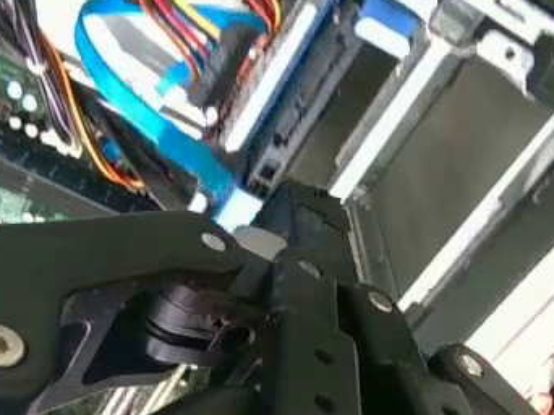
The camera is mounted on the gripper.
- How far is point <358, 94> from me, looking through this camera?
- 8.1 inches
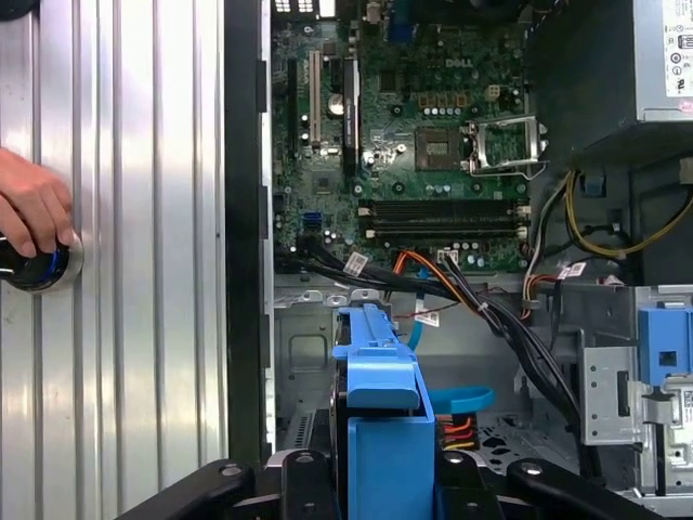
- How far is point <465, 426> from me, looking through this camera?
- 10.7 inches
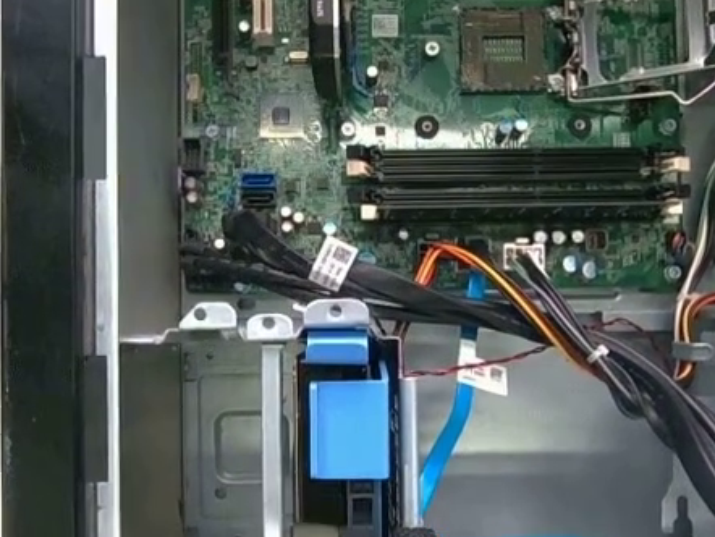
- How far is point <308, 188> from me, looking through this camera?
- 12.5 inches
